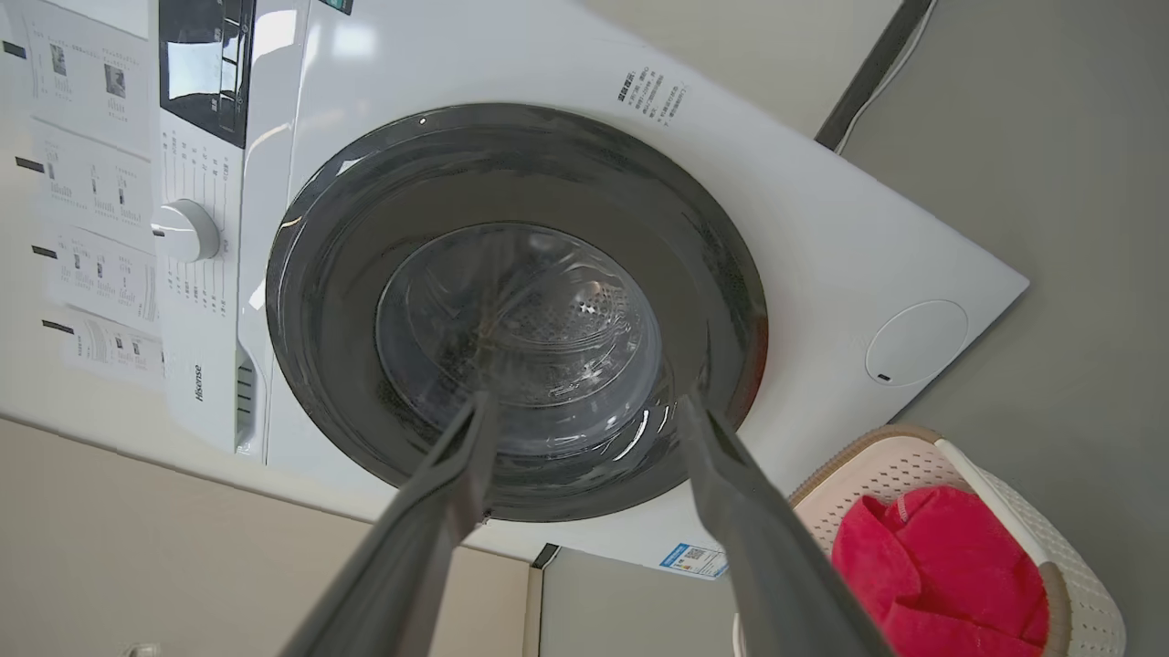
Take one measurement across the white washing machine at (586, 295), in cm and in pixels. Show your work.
Physical size ≈ 74.3 cm
Endpoints: (158, 140), (899, 409)
Size in the image = √((899 − 158)² + (409 − 140)²) = 788 px
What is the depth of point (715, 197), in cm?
35.5
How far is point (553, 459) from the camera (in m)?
0.544
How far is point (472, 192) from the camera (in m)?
0.336
